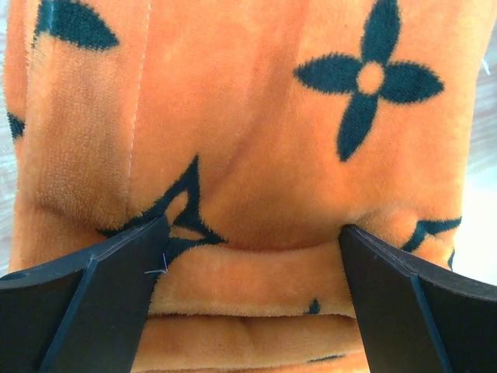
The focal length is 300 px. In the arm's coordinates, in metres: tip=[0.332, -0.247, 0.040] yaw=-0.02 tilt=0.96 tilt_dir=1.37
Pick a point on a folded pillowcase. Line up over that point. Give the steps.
Folded pillowcase: pixel (248, 155)
Where the gripper would land: (251, 226)
Offset right in the picture ≈ -0.008 m
Offset up in the picture ≈ 0.030 m
Picture right, in the arm's axes = (cos(yaw), sin(yaw)) = (cos(-0.02), sin(-0.02)) = (1.000, -0.020)
Picture up, in the arm's axes = (-sin(yaw), cos(yaw)) = (0.020, 1.000)
Move = offset right * picture right + offset up * picture up = -0.008 * (1.000, -0.020) + 0.030 * (0.020, 1.000) = (-0.007, 0.030) m
Goal = tip + move = (0.332, -0.247) + (-0.007, 0.030) = (0.325, -0.217) m
Distance to move = sqrt((-0.007)^2 + 0.030^2) = 0.031 m
Lined up already (within 0.02 m)? 0.031 >= 0.02, so no
